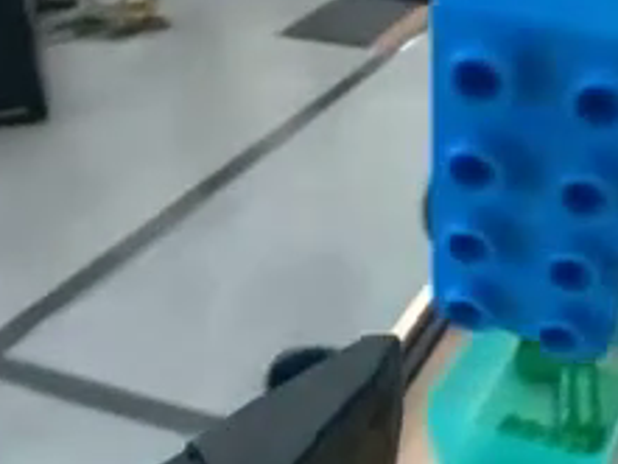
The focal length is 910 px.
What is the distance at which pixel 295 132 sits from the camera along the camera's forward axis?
10.764 ft

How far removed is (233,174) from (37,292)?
2.458 ft

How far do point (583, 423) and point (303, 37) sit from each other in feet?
12.183

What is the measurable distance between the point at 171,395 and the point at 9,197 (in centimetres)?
113.0

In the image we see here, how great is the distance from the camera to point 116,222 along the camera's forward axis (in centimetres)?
279.7

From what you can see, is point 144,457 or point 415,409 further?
point 144,457

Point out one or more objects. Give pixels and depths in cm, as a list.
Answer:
- blue block (541, 149): 12.0 cm

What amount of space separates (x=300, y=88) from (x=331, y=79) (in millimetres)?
151

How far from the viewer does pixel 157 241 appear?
268.5cm

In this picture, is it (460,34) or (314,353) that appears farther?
(314,353)

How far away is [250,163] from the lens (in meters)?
3.092

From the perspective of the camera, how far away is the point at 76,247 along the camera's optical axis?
105.57 inches

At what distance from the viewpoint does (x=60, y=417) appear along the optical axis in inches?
80.99

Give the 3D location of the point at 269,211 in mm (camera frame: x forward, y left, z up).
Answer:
(2791, 100, 62)

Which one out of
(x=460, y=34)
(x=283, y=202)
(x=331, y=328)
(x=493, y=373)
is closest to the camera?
(x=460, y=34)

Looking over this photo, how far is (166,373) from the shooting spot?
2.157m

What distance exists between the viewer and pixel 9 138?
333.7 cm

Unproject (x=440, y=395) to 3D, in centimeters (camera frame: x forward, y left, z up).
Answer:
(60.0, -8.7, -10.9)
